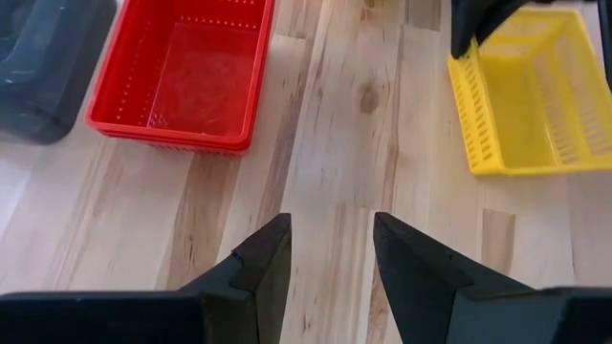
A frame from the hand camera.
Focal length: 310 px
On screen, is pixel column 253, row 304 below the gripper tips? Yes.
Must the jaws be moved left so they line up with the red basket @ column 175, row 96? yes
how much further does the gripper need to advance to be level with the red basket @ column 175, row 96 20.1 centimetres in the pointing direction.
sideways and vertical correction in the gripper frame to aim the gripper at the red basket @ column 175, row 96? It's 13.6 centimetres left and 2.5 centimetres up.
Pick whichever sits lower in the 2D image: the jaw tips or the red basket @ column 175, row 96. In the 2D image, the jaw tips appear lower than the red basket @ column 175, row 96.
